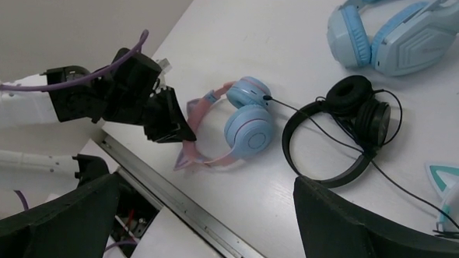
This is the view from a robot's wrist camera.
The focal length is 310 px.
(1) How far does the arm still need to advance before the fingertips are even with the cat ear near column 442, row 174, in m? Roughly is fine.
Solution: 0.13 m.
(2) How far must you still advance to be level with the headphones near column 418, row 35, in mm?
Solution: 290 mm.
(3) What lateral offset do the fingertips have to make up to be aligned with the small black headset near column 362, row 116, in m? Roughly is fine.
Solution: Right by 0.20 m.
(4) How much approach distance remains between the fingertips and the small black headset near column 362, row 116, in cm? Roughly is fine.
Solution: 21 cm.
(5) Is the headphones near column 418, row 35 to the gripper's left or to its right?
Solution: Right.
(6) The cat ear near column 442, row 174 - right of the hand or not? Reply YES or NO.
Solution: YES.
